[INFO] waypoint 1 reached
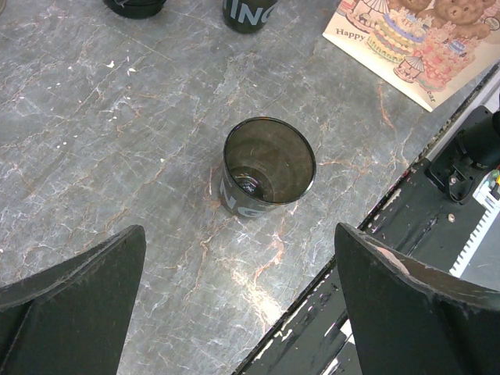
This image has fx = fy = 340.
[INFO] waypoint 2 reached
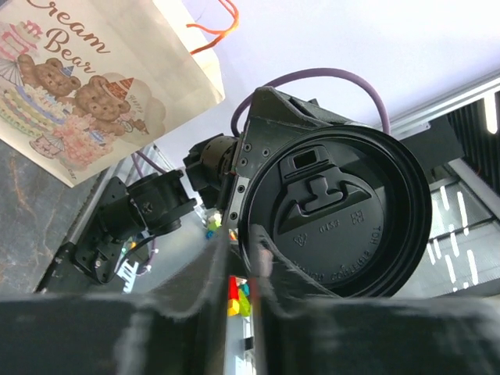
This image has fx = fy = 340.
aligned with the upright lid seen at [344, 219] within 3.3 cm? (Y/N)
N
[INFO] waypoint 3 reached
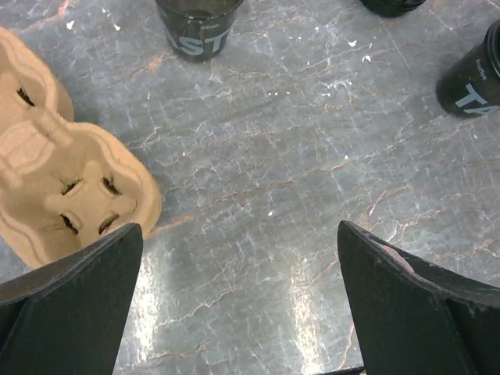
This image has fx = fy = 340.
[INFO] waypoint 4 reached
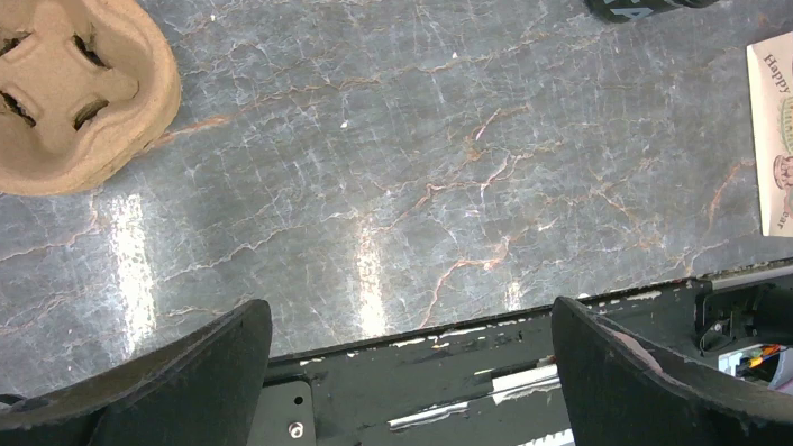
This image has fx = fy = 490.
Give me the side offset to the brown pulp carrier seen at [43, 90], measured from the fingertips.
18.8 cm to the left
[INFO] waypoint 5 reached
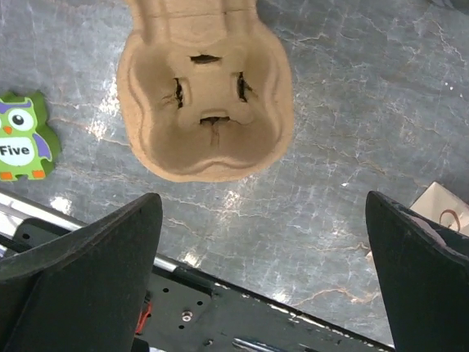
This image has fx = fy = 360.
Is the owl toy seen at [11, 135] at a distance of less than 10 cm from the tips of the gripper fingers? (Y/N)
N
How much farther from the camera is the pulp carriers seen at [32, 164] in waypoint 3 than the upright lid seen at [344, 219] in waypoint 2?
7.6 cm
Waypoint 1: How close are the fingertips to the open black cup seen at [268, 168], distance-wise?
about 24.2 cm
